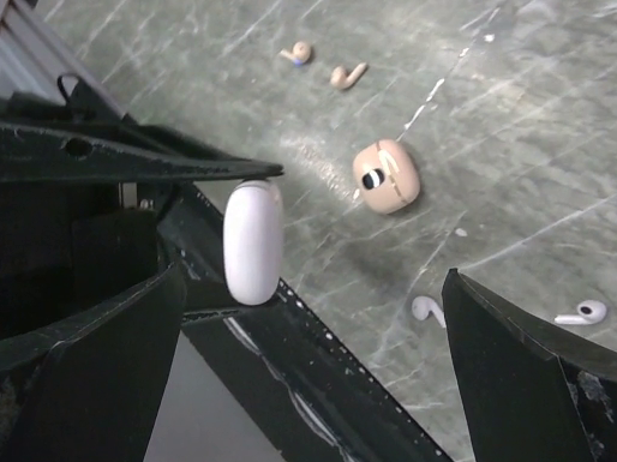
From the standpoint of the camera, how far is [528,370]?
84 millimetres

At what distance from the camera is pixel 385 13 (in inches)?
14.68

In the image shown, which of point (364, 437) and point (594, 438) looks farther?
point (364, 437)

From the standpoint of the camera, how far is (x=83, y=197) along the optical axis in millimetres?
223

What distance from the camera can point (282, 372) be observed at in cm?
42.0

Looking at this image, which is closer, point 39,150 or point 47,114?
point 39,150

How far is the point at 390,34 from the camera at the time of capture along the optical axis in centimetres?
37.1

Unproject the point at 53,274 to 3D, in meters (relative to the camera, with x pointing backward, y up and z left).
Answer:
(-0.217, -0.019, 0.115)

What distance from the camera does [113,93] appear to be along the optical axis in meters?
0.533

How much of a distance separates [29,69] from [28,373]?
0.658 meters

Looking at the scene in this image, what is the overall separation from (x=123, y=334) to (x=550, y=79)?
319 millimetres

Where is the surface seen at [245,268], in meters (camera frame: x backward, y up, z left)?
(-0.197, -0.015, 0.026)

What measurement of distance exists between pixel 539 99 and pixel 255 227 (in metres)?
0.238

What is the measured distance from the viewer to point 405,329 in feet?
1.205

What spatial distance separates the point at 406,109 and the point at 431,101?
2.0cm

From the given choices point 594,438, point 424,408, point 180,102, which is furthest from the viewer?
point 180,102

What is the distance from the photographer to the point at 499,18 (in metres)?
0.330

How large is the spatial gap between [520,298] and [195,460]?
34.9cm

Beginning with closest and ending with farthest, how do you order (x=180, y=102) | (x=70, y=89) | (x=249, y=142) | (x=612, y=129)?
(x=612, y=129) < (x=249, y=142) < (x=180, y=102) < (x=70, y=89)

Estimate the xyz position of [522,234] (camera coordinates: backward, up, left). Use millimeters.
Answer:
(-324, -3, -150)

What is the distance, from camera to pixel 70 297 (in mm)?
223
